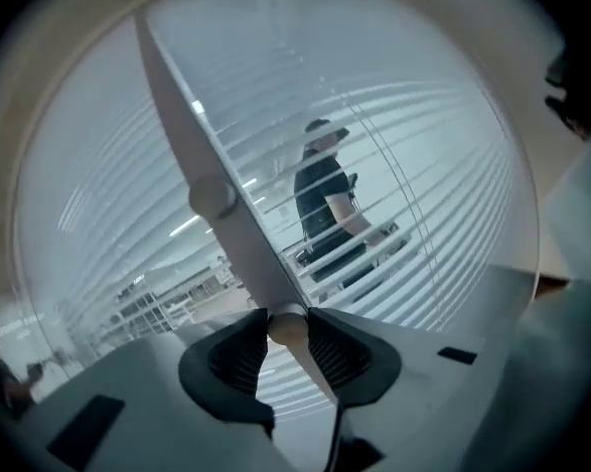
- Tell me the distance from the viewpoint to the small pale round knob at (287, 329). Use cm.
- Around 8.8 centimetres.
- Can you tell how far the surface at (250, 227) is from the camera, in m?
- 0.098 metres, roughly.
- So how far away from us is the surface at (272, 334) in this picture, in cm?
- 8.7 centimetres from the camera.
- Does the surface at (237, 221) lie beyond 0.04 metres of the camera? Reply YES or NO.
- YES
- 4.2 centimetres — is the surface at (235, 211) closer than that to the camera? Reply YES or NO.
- NO
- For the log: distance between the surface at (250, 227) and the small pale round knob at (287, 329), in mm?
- Looks like 71 millimetres.
